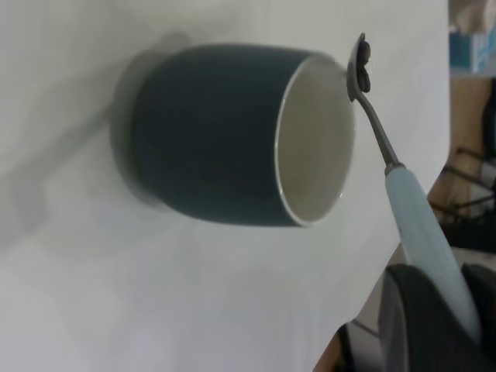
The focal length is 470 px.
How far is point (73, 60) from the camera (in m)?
0.219
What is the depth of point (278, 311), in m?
0.405
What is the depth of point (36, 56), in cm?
20.5
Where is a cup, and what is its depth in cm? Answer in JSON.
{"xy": [243, 128], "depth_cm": 20.0}
